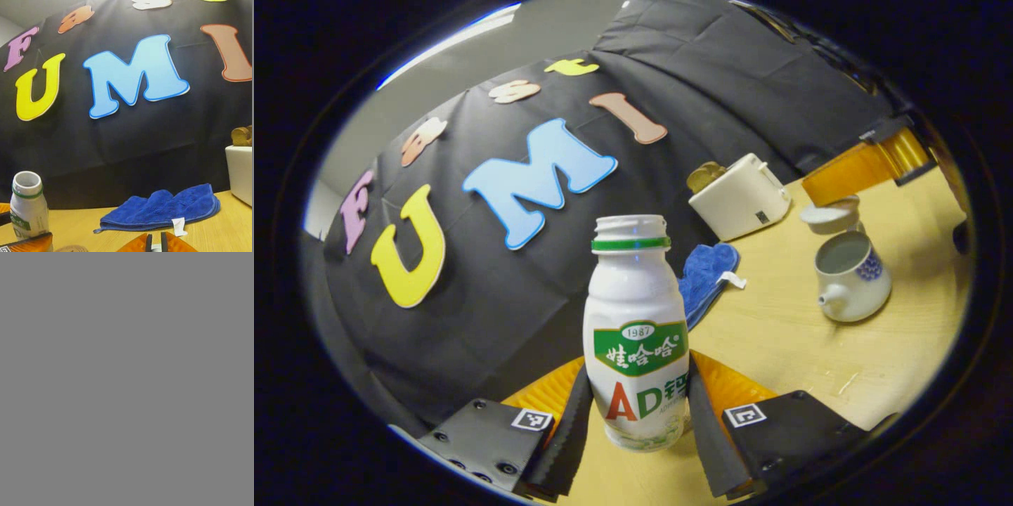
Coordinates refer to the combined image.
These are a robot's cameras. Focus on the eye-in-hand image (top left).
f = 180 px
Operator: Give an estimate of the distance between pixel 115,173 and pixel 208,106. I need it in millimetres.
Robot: ~394mm
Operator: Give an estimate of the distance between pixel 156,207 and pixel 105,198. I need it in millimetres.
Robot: ~250mm
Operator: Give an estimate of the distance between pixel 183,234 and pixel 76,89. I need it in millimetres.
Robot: ~625mm
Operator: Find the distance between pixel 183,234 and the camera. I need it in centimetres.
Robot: ~26.3cm
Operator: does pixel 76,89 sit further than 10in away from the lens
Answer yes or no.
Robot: yes
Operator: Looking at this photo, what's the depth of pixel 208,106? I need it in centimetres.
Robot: ~52.5cm
